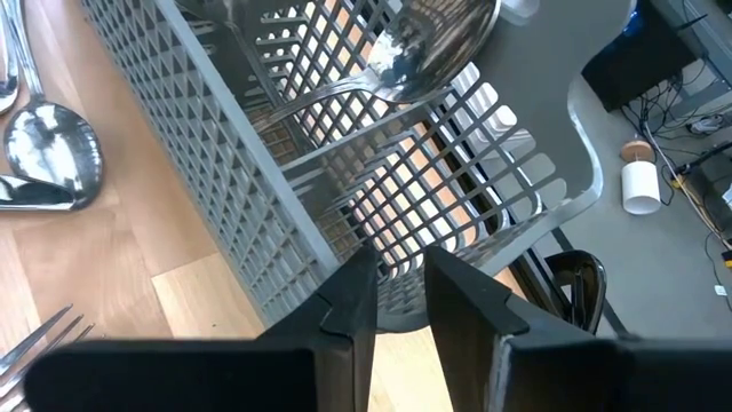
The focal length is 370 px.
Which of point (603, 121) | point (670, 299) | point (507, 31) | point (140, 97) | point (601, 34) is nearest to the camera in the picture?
point (601, 34)

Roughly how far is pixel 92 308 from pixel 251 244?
97 millimetres

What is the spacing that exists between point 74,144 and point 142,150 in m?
0.033

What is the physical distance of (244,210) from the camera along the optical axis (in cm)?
14.9

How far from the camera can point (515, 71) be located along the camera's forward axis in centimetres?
16.4

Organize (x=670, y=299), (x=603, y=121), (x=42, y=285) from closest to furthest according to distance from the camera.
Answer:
1. (x=42, y=285)
2. (x=670, y=299)
3. (x=603, y=121)

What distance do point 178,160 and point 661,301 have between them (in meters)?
2.203

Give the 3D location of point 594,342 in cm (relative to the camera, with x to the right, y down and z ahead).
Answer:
(2.5, 1.5, 4.0)

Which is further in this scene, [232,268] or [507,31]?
[232,268]

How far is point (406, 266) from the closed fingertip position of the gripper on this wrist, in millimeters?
152

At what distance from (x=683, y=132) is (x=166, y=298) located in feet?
10.568

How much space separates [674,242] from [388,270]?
239.1 centimetres

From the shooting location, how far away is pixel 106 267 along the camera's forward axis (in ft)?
0.638

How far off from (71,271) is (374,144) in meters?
0.168

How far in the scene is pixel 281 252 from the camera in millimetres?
135

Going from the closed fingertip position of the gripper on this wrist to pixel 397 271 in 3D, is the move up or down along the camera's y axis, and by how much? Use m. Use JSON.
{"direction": "down", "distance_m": 0.028}

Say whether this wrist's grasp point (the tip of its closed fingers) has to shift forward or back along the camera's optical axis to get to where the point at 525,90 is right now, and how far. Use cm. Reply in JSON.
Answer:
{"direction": "forward", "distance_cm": 5.6}

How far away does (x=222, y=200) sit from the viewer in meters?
0.168

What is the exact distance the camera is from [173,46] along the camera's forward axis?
13.6 centimetres

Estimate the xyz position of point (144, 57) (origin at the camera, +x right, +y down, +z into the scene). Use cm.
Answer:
(-10.7, -7.1, 17.9)

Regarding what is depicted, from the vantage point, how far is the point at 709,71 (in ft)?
7.354

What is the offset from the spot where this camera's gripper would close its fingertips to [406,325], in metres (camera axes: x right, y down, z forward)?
(0.001, 0.016, -0.003)

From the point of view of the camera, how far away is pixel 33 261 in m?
0.183

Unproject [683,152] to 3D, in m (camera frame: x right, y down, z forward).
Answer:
(2.038, -0.325, 2.358)

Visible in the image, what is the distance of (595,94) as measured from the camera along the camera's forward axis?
2.319m

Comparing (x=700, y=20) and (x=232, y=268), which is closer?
(x=232, y=268)

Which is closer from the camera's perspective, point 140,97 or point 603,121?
point 140,97
